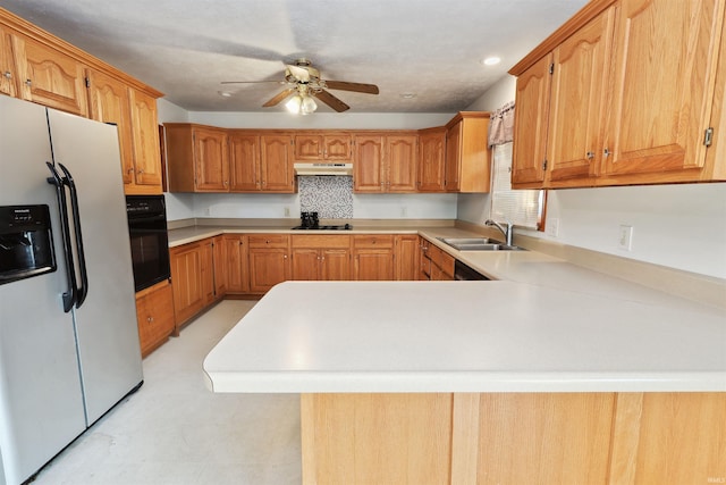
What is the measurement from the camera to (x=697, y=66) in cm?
92

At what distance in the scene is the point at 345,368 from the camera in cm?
70

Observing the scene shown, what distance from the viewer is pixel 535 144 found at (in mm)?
1725

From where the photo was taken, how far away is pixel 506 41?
224cm

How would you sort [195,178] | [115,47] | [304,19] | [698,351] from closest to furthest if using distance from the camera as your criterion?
[698,351], [304,19], [115,47], [195,178]

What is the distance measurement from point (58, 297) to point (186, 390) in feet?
3.25

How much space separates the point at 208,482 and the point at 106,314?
41.9 inches

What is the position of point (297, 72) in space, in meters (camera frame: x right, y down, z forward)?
(-0.50, -1.30, 2.49)

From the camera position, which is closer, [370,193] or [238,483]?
[238,483]

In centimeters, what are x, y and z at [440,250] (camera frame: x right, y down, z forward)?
(69, 7, 288)

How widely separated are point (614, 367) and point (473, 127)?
2.84m

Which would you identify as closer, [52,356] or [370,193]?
[52,356]

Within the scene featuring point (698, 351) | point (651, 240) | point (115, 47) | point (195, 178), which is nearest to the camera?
point (698, 351)

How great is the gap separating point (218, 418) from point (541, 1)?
2.95 meters

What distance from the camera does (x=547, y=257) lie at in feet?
6.96

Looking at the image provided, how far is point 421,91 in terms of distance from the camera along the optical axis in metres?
3.32

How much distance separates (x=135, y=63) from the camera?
8.59ft

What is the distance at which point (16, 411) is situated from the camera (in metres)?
1.37

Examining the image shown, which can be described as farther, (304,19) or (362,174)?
(362,174)

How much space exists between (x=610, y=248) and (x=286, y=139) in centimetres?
348

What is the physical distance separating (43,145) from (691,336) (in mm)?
2485

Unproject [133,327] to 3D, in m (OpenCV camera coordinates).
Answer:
(-1.44, 0.53, 2.05)

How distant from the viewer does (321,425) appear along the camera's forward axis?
33.9 inches
